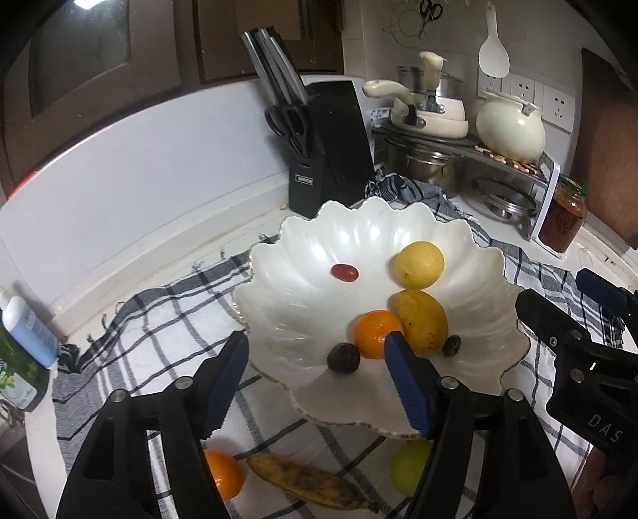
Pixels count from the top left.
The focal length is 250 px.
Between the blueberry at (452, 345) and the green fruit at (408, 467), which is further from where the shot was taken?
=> That's the blueberry.
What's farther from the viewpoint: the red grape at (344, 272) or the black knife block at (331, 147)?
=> That would be the black knife block.
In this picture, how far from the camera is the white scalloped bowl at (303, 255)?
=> It's about 29.6 centimetres away.
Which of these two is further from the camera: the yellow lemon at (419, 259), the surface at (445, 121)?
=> The surface at (445, 121), it's more distant.
